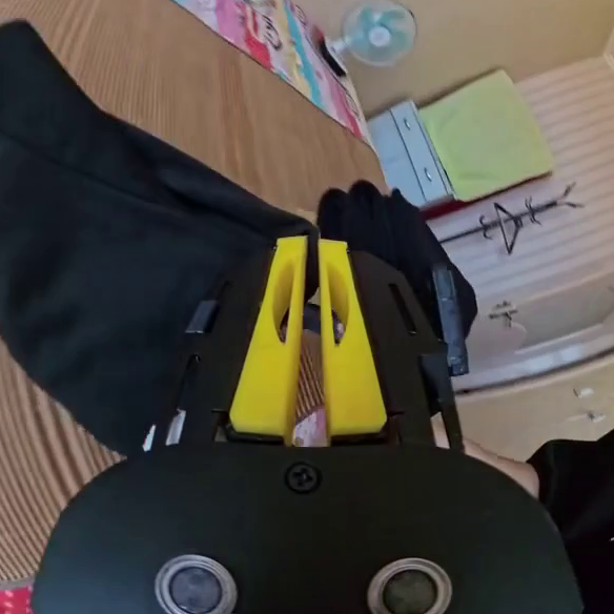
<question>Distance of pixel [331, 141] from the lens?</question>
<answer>about 94.1 centimeters</answer>
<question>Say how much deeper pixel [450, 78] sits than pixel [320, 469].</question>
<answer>about 175.0 centimeters</answer>
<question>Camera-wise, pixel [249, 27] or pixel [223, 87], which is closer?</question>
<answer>pixel [223, 87]</answer>
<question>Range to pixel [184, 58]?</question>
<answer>about 41.3 centimeters</answer>
